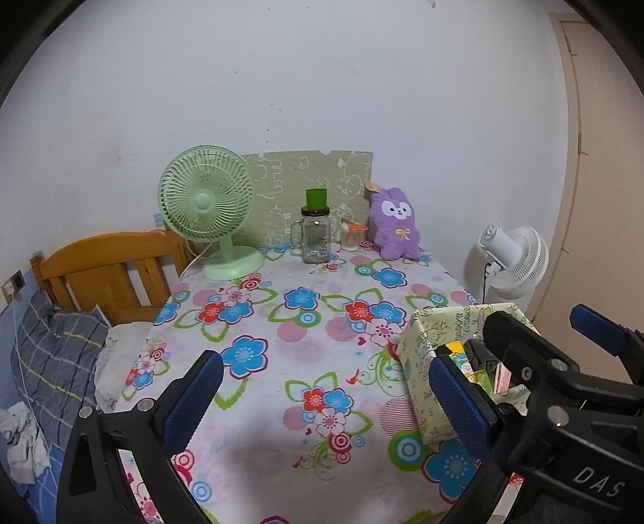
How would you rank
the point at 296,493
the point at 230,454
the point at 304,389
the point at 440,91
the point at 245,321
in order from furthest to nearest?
the point at 440,91
the point at 245,321
the point at 304,389
the point at 230,454
the point at 296,493

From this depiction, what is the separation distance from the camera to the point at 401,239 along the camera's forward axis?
63.9 cm

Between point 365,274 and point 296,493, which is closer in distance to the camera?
point 296,493

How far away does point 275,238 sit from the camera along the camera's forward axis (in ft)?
2.431

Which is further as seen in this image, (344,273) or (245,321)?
(344,273)

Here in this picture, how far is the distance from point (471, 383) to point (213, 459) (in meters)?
0.295

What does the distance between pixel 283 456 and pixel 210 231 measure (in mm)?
442

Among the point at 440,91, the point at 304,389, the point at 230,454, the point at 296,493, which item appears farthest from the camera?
the point at 440,91

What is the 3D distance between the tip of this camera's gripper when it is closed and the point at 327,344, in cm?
27.7

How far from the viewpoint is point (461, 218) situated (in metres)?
0.794

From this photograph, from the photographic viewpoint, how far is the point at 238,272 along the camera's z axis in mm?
588

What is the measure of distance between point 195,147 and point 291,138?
0.297 m

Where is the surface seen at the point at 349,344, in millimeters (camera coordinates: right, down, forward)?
(41, 103, 399)

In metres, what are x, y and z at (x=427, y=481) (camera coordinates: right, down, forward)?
(0.117, 0.226, 0.195)

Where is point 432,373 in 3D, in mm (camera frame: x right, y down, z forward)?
(48, 41, 99)

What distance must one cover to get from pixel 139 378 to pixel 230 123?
64.3 centimetres

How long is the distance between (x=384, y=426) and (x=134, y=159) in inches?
35.20

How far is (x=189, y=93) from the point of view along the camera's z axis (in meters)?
0.465

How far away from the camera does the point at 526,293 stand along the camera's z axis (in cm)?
63.7

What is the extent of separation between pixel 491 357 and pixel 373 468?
0.644 feet

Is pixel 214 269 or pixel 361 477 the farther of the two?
pixel 214 269

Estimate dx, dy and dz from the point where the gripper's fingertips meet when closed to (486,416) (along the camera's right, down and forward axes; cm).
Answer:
(5.1, 0.8, -7.3)

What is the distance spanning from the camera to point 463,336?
1.089 feet

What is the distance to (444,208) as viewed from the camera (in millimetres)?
768

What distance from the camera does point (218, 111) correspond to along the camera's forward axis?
51.7cm

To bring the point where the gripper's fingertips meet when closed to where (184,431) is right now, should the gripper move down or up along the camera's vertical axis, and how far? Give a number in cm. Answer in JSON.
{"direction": "down", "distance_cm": 1.9}

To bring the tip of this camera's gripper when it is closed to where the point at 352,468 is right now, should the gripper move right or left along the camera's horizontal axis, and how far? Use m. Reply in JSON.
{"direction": "right", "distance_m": 0.031}
